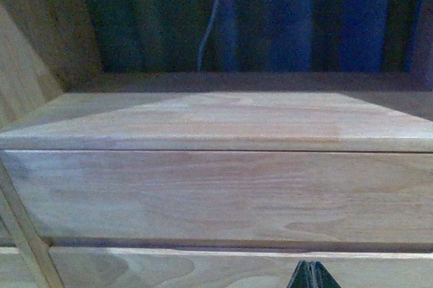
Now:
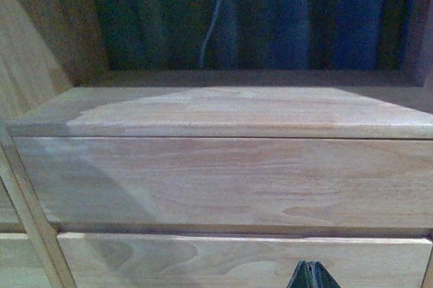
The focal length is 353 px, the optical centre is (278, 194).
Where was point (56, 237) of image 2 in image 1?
[48, 251]
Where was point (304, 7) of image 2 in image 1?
[306, 5]
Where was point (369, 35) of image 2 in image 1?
[375, 34]
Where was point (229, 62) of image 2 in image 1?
[228, 63]
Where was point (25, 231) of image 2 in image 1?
[15, 245]
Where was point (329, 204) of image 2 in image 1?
[333, 219]
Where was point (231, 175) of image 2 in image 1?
[230, 189]
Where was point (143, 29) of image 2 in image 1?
[139, 29]
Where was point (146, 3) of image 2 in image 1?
[141, 2]
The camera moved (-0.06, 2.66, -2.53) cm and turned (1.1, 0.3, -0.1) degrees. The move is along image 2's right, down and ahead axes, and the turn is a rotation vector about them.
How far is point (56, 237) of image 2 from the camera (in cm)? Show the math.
Match in image 1: (48, 251)
Lens distortion: small
With the camera's turn undone = (48, 251) rotated by (-1.1, -0.3, 0.1) degrees = (44, 258)
Shift in y = 258 − 237 = 21 px
Pixels from centre = 258 − 194 = 64 px
Depth = (focal length × move down − pixels from centre × move ahead) ÷ shift = (353 × 2.66 − 64 × (-2.53)) ÷ 21 = (938.98 − (-161.92)) ÷ 21 = 1100.9 ÷ 21 = 52.4 cm
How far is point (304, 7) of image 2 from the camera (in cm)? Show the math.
Match in image 1: (306, 5)
Lens distortion: small
With the camera's turn undone = (306, 5) rotated by (-1.1, -0.3, 0.1) degrees = (304, 14)
Shift in y = 14 − 7 = 7 px, too small to triangulate
Depth by eye ≈ 70.1 cm
